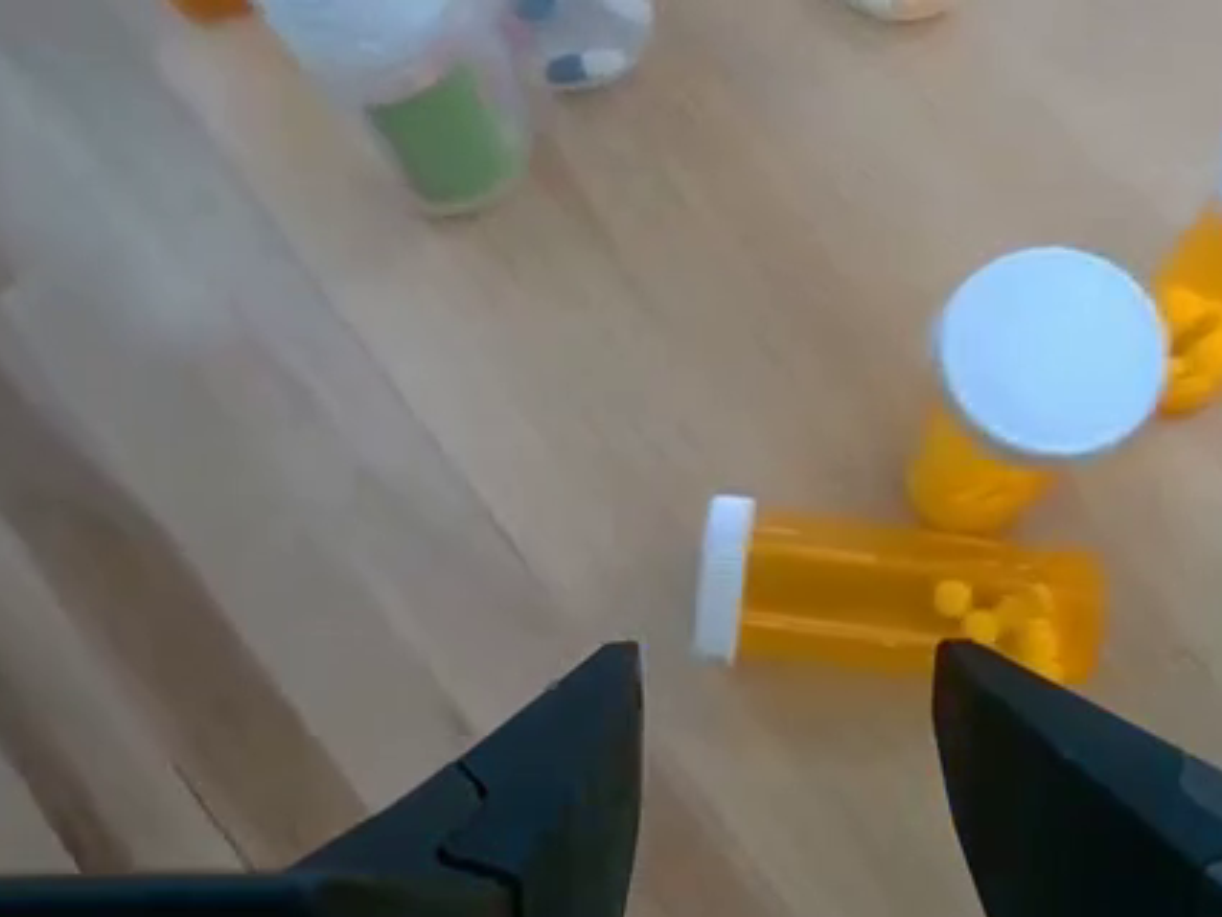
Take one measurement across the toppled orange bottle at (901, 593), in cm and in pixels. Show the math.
Physical size ≈ 2.4 cm
Opposite edges: (889, 673), (912, 525)
Size in pixels = sqrt((912 - 889)^2 + (673 - 525)^2) = 150 px
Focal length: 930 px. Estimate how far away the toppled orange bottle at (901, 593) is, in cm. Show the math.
Depth = focal length * physical size / size in pixels = 930 * 2.4 / 150 = 14.9 cm
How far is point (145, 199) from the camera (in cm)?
36.4
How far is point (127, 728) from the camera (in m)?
0.318
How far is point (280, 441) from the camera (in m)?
0.338
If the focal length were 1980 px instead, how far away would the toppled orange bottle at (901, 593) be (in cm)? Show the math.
Depth = focal length * physical size / size in pixels = 1980 * 2.4 / 150 = 31.7 cm
